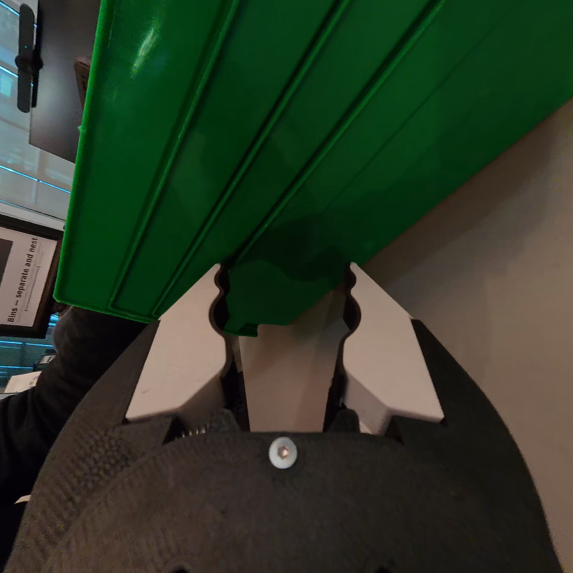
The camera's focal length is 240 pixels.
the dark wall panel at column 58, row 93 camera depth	250.0 cm.
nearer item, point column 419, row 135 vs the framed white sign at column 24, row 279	Point column 419, row 135.
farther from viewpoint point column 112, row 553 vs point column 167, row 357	Point column 167, row 357.
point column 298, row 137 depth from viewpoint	10.3 cm.
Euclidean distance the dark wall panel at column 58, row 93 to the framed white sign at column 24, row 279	334.3 cm.
